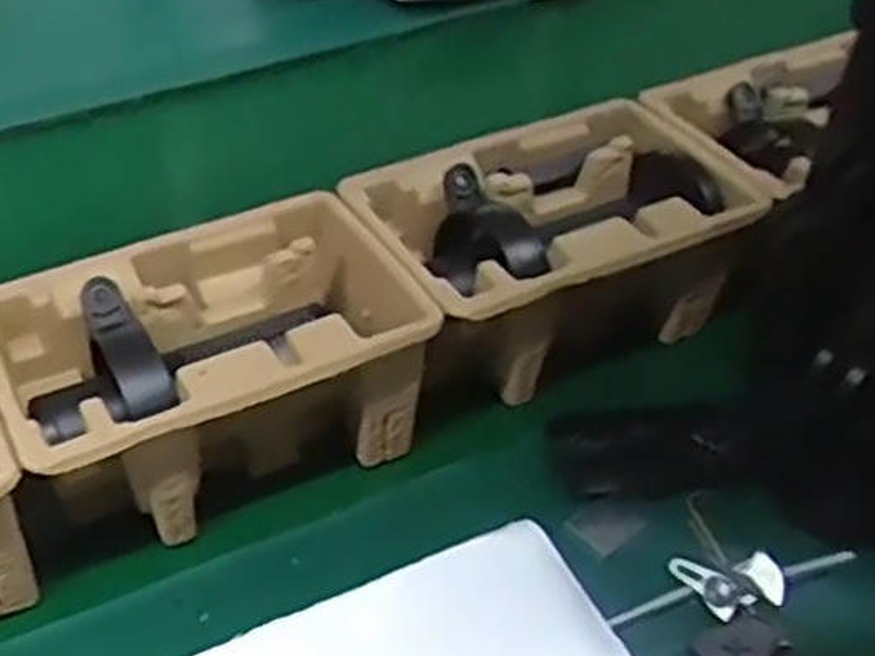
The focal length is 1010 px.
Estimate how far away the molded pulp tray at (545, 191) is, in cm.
63.6
